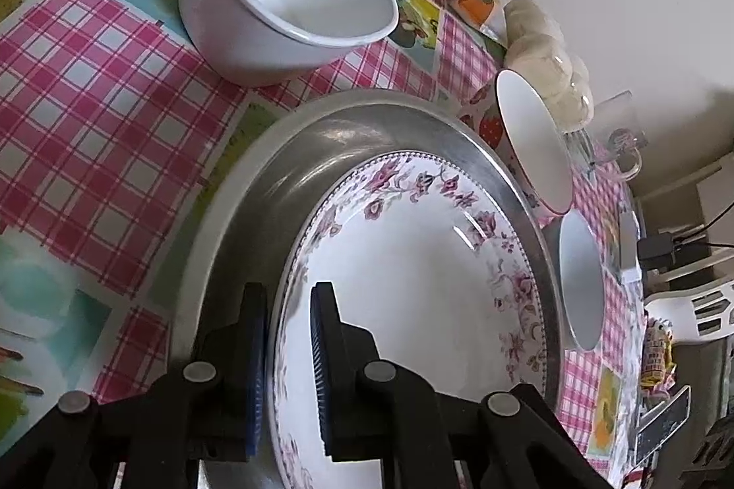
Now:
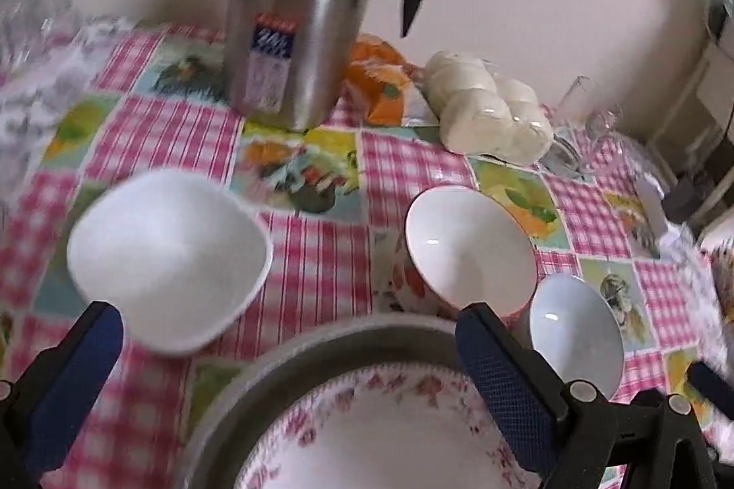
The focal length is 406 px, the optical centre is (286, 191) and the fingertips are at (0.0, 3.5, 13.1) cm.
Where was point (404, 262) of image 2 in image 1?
[482, 114]
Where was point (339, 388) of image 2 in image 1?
[425, 168]
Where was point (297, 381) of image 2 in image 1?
[389, 139]
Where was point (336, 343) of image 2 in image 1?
[433, 124]
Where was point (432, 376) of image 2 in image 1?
[491, 217]
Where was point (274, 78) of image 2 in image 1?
out of view
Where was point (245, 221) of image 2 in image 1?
out of view
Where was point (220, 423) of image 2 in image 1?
[305, 131]
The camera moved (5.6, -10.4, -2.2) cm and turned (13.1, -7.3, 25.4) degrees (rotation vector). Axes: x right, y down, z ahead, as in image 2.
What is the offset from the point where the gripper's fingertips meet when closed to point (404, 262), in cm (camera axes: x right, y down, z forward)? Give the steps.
Same point in image 1: (482, 114)
Lens distortion: too large to triangulate
Depth by eye ≈ 25.4 cm
Right of the camera ≈ 7.7 cm
Down from the camera ≈ 4.6 cm
Offset = (right, down, depth) - fingertips = (7.7, 4.6, 25.4) - (0.0, 3.5, 13.1) = (7.7, 1.1, 12.3) cm
Between the fingers? no
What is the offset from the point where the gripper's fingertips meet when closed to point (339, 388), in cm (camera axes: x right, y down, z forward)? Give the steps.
Same point in image 1: (425, 168)
Lens distortion: too large to triangulate
Depth by eye ≈ 18.9 cm
Right of the camera ≈ 2.7 cm
Down from the camera ≈ 10.1 cm
Offset = (right, down, depth) - fingertips = (2.7, 10.1, 18.9) - (0.0, 3.5, 13.1) = (2.7, 6.6, 5.8) cm
Between the fingers? no
